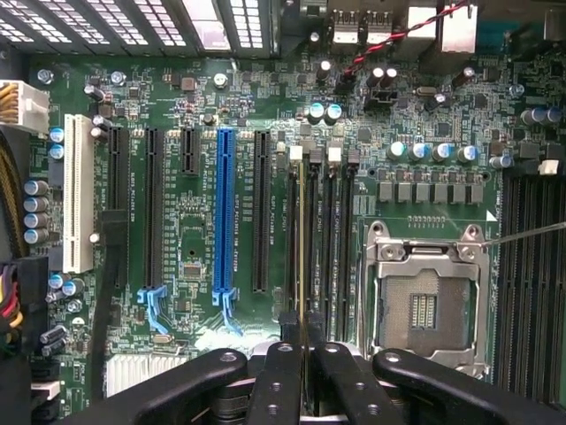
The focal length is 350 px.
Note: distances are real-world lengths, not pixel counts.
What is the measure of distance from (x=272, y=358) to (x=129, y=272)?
0.433ft

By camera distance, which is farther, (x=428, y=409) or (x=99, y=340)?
(x=99, y=340)

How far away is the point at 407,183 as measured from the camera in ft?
0.640

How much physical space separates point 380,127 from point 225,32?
98mm

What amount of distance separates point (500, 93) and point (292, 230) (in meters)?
0.145

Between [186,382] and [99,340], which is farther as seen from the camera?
[99,340]

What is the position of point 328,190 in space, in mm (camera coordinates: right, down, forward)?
(26, -15, 199)

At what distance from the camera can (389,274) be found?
0.644ft

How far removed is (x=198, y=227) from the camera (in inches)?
7.94

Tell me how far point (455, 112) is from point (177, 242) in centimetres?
17.8

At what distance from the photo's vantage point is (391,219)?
201 mm

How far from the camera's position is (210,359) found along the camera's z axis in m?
0.099

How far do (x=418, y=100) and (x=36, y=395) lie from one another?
27.7 cm

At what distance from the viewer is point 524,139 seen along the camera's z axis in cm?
20.1

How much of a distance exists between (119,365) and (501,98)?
10.53 inches

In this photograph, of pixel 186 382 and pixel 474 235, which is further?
pixel 474 235

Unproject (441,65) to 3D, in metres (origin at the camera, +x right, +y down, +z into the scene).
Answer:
(0.086, -0.082, 0.186)

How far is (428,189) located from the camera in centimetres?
19.8

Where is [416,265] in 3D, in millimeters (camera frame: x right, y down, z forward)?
(76, 27, 197)

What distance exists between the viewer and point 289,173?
0.195 meters

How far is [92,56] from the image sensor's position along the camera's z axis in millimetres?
198
